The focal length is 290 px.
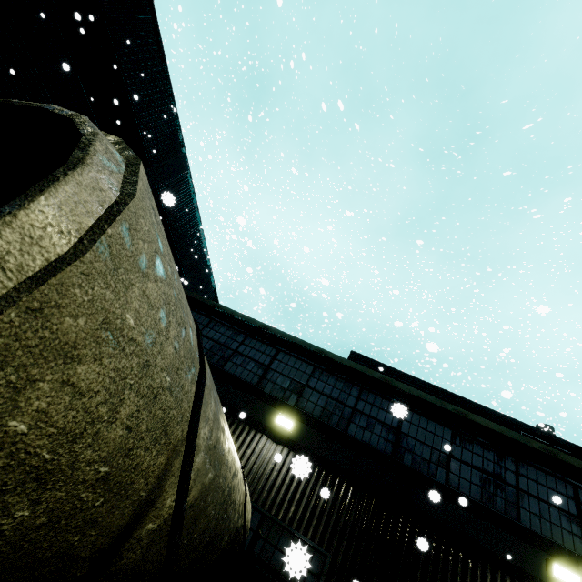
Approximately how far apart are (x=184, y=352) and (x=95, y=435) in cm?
58

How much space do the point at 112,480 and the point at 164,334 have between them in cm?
57

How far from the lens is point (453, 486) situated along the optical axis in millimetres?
6621

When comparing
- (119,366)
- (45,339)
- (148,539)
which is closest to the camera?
(45,339)

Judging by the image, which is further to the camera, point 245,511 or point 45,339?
point 245,511

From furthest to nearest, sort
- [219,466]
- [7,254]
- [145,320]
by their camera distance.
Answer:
[219,466] → [145,320] → [7,254]

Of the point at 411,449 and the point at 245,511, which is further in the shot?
the point at 411,449

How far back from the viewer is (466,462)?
699 centimetres

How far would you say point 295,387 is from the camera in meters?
8.26

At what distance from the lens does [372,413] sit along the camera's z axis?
7789 mm

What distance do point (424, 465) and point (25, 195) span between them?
8505mm

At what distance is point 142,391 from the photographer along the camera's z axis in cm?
113

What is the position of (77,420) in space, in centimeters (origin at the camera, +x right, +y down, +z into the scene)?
(-64, 39, 87)

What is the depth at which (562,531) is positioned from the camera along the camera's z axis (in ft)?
20.0

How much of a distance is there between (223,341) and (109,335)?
28.6 feet

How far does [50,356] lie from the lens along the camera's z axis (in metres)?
0.74

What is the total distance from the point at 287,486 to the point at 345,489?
126 centimetres

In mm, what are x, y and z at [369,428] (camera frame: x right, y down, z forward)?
(2027, 3551, 7500)

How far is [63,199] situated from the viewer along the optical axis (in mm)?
804

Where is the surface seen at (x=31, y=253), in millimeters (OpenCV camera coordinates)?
(-631, -92, 708)

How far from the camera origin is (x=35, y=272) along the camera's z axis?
2.33 ft

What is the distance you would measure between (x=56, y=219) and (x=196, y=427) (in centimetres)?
126

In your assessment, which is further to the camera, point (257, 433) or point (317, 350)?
point (317, 350)
